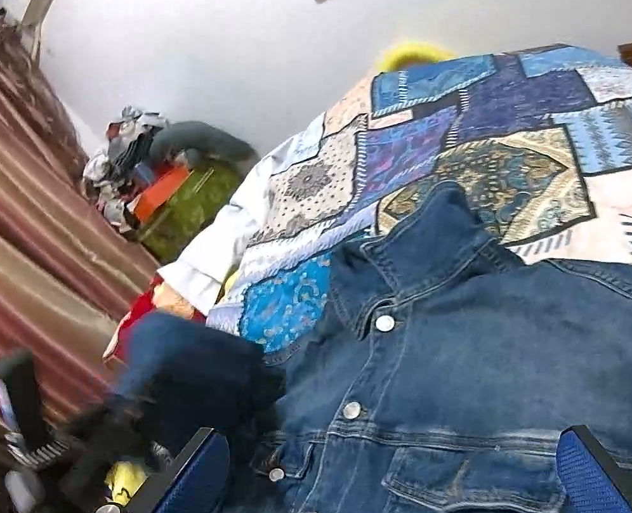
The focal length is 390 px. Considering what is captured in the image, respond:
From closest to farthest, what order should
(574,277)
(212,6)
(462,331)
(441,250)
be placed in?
(574,277) → (462,331) → (441,250) → (212,6)

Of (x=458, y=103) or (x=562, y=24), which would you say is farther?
(x=562, y=24)

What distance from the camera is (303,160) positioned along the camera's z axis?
0.822 metres

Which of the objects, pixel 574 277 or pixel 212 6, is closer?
pixel 574 277

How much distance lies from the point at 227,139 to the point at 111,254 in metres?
0.827

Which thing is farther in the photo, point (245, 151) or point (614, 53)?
point (245, 151)

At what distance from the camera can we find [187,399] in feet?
1.045

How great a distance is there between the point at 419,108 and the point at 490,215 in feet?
1.343

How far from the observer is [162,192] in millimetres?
1642

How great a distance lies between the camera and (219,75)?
1.645 metres

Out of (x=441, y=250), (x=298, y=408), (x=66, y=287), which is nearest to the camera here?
(x=441, y=250)

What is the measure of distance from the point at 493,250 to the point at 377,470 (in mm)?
207

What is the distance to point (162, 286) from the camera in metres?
0.826

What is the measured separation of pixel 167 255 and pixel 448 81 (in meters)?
1.612

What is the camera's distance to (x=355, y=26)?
4.395ft

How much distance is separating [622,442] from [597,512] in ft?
0.436

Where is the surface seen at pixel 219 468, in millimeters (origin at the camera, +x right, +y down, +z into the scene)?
(-31, 60, 100)

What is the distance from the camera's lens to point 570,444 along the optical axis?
85 millimetres

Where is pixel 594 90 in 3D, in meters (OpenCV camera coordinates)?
(0.355, -0.246, 0.395)

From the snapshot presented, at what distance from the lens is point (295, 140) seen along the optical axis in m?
0.960

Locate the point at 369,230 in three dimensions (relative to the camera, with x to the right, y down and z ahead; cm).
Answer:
(6.5, -3.2, 47.4)

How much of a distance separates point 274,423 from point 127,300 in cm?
175.9

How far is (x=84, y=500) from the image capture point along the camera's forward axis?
7.07 inches
